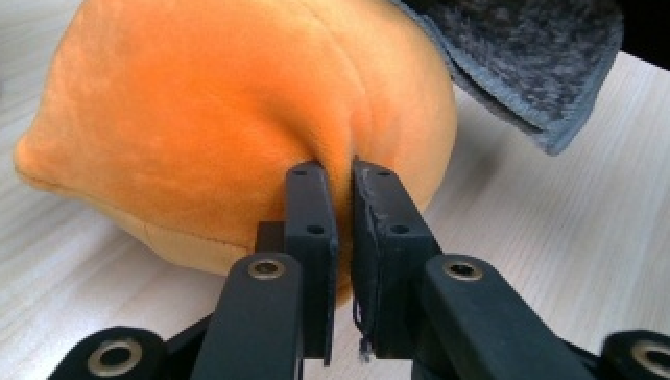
[request] Which of these two is further from the camera: the surface at (666, 182), the orange fabric at (253, 105)?
[reply] The surface at (666, 182).
[request] Tell me the distance from the viewpoint to the surface at (140, 276). Round it.
[reply] 16 cm.
[request] Need depth of the surface at (501, 74) from the camera. Round it.
[reply] 16 cm.
[request] Compute the depth of the surface at (516, 155) in camera coordinates. Round it.
[reply] 25 cm.
[request] Looking at this photo, what's the depth of the surface at (99, 140)? Round it.
[reply] 11 cm.
[request] Q: distance between the surface at (383, 122) and the orange fabric at (253, 105)? Round it.
[reply] 3 cm.
[request] Is it the surface at (383, 122) or the surface at (318, 188) that's farther from the camera?
[reply] The surface at (383, 122).
[request] I want to know how far the surface at (501, 74) is from the surface at (99, 140). Round it.
[reply] 13 cm.
